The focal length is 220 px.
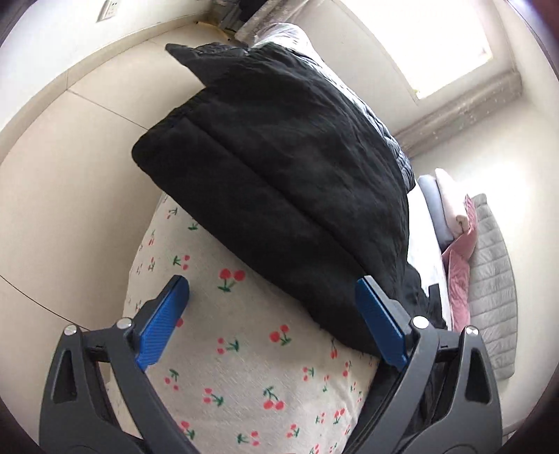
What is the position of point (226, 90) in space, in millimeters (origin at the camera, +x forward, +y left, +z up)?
(91, 23, 65)

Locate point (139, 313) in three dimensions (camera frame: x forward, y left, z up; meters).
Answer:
(0.068, 0.053, -0.036)

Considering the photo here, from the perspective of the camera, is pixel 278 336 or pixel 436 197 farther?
pixel 436 197

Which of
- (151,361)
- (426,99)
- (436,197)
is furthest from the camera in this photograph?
(426,99)

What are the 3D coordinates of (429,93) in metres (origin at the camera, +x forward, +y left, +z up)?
(1.418, -1.570, 1.278)

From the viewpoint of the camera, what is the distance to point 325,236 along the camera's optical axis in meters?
0.100

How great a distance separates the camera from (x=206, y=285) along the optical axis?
98 mm

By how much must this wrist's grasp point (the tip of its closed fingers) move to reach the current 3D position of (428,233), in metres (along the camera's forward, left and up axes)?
(0.740, -0.782, -0.020)

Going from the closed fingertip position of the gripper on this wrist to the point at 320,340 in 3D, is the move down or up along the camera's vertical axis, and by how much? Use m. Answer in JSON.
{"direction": "down", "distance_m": 0.037}

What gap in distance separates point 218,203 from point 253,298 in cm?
4.9

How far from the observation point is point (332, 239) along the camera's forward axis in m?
0.102

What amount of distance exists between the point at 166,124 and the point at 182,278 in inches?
2.75

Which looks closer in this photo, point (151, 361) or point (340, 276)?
point (151, 361)

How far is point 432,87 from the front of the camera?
135.2cm

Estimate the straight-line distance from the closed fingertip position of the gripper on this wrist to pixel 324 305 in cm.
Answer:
4.0

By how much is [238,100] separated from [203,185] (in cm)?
4.7

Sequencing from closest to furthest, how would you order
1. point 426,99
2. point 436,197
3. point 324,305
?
1. point 324,305
2. point 436,197
3. point 426,99

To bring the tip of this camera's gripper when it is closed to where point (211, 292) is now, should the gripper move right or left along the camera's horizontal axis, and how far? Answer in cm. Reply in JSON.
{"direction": "left", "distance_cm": 2.9}

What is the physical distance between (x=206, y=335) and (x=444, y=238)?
159.2cm

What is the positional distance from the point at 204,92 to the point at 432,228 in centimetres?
142.4

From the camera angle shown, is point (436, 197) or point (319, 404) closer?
point (319, 404)

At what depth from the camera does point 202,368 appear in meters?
0.077

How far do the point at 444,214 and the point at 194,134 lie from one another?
5.313 feet

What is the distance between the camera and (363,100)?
1.617m

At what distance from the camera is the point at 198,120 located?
0.081 metres

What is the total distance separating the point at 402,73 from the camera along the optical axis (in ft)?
4.346

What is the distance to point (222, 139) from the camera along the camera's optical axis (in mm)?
84
